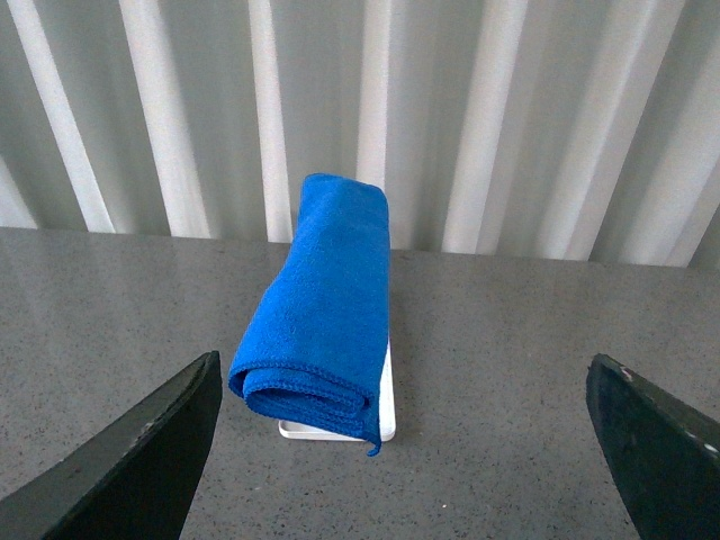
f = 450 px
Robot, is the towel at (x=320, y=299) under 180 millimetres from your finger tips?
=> no
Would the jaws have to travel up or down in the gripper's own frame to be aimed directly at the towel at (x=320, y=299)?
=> down
